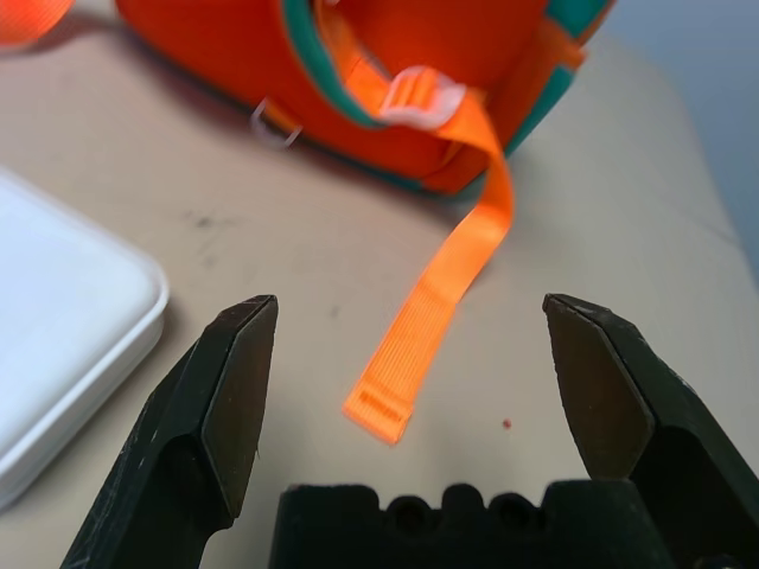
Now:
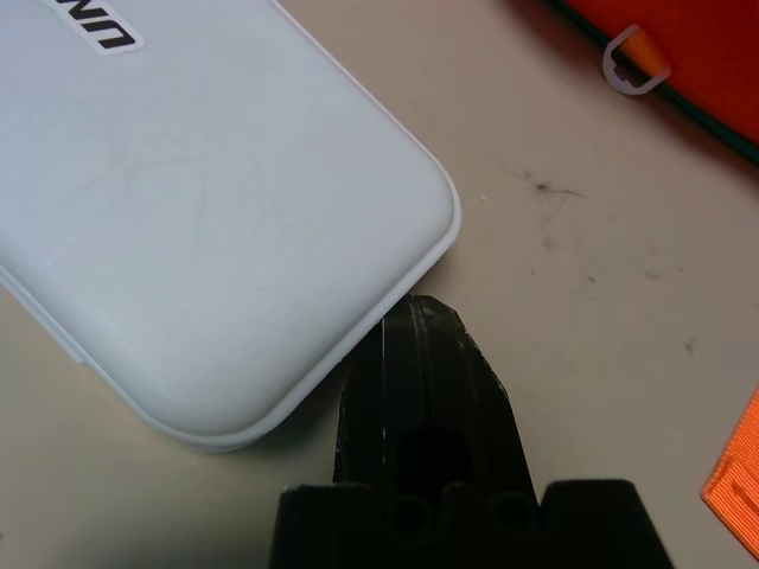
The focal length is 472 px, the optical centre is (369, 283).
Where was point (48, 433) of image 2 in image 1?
out of view
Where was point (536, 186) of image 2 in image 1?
[197, 222]
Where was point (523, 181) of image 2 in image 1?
[185, 221]
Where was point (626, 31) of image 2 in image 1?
[263, 102]
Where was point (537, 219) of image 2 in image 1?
[199, 245]
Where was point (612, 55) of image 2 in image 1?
[260, 120]
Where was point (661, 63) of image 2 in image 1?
[293, 123]
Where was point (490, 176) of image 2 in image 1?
[155, 219]
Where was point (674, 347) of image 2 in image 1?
[319, 315]
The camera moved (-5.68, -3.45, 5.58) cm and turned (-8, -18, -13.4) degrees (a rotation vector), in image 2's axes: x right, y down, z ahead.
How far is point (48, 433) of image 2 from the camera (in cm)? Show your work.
Same point in image 1: out of view, so can't triangulate
Depth ~ 9.5 cm
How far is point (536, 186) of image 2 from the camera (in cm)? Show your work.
Same point in image 1: (197, 222)
Lens distortion: small
Corrected for the turn = (197, 222) rotated by (8, 18, 13.4) degrees = (374, 138)
Parallax in x = 374 - 536 = -162 px
Pixels from centre = 374 - 369 = 5 px
Depth = (focal length * move right - pixels from centre * move ahead) / parallax = (472 * (-5.68) - 5 * 5.58) / (-162) = (-2680.96 - 27.9) / (-162) = -2708.86 / (-162) = 16.7 cm
